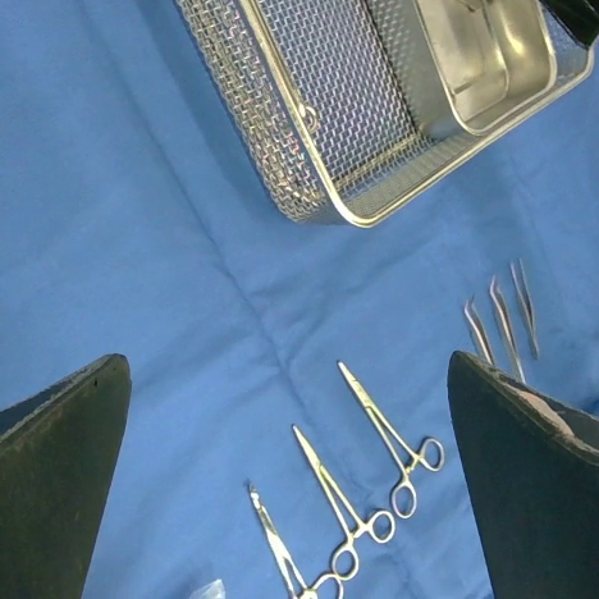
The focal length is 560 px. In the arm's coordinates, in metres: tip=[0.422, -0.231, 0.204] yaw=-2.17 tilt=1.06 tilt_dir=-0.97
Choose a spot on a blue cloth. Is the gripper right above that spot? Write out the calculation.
Blue cloth: pixel (10, 218)
Going straight down, the gripper lands at: (103, 346)
Error right in the picture ≈ -0.049 m
Error up in the picture ≈ 0.066 m
Picture right, in the arm's axes = (cos(yaw), sin(yaw)) = (cos(-2.17), sin(-2.17)) = (-0.564, -0.826)
Picture up, in the arm's axes = (-sin(yaw), cos(yaw)) = (0.826, -0.564)
Move = error right × picture right + error up × picture up = -0.049 × (-0.564, -0.826) + 0.066 × (0.826, -0.564) = (0.082, 0.003) m
New position = tip + move = (0.422, -0.231) + (0.082, 0.003) = (0.504, -0.228) m
Length of the move = √(0.082² + 0.003²) = 0.082 m
Lined up (within 0.02 m)? 0.082 ≥ 0.02, so no
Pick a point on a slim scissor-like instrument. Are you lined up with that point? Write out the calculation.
Slim scissor-like instrument: pixel (402, 497)
Going straight down, the gripper lands at: (103, 346)
Error right in the picture ≈ 0.232 m
Error up in the picture ≈ -0.122 m
Picture right, in the arm's axes = (cos(yaw), sin(yaw)) = (cos(-2.17), sin(-2.17)) = (-0.564, -0.826)
Picture up, in the arm's axes = (-sin(yaw), cos(yaw)) = (0.826, -0.564)
Move = error right × picture right + error up × picture up = 0.232 × (-0.564, -0.826) + (-0.122) × (0.826, -0.564) = (-0.232, -0.123) m
New position = tip + move = (0.422, -0.231) + (-0.232, -0.123) = (0.190, -0.354) m
Length of the move = √((-0.232)² + (-0.123)²) = 0.263 m
Lined up (within 0.02 m)? 0.263 ≥ 0.02, so no
